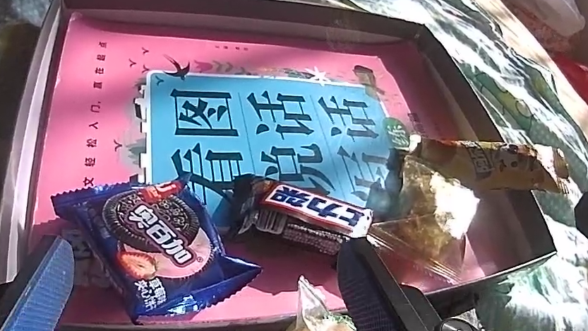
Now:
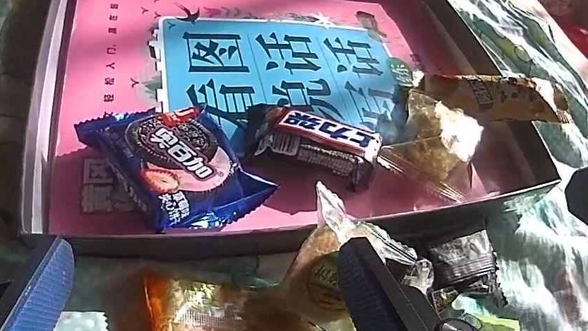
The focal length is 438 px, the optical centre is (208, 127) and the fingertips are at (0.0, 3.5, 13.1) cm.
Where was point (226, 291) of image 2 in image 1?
out of view
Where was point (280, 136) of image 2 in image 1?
[266, 214]
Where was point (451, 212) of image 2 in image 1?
[440, 295]
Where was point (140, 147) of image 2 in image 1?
[118, 227]
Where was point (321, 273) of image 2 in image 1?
out of view
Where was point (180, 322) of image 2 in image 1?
out of view
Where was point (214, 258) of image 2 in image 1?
out of view
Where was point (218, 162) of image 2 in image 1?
[198, 245]
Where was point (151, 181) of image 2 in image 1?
[127, 265]
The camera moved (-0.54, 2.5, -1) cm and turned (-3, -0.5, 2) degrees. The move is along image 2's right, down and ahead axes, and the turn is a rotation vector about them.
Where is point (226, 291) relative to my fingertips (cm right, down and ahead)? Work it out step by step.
Same point in image 1: out of view, so can't triangulate
Depth: about 16.9 cm
Right of the camera: about 0.7 cm
Down from the camera: about 6.6 cm
From the fingertips = (right, down, depth) - fingertips = (0.7, 6.6, 16.9) - (0.0, 3.5, 13.1) = (0.7, 3.1, 3.8) cm
Between the fingers? no
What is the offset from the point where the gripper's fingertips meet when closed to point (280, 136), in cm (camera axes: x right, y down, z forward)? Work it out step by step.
Same point in image 1: (266, 214)
Lens distortion: small
Corrected for the turn = (266, 214) rotated by (3, 0.5, -2) degrees = (272, 188)
Parallax in y = 188 - 136 = 52 px
Pixels from centre = 188 - 127 = 61 px
Depth = (focal length * move down - pixels from centre * move ahead) / parallax = (438 * 2.5 - 61 * (-1)) / 52 = (1095 - (-61)) / 52 = 1156 / 52 = 22.2 cm
Right of the camera = (x - centre x) * depth / focal length = (280 - 208) * 22.2 / 438 = 3.6 cm
Down from the camera = (y - centre y) * depth / focal length = (136 - 127) * 22.2 / 438 = 0.5 cm
From the fingertips = (right, down, depth) - fingertips = (3.6, 0.5, 22.2) - (0.0, 3.5, 13.1) = (3.6, -3.0, 9.1) cm
Between the fingers? no
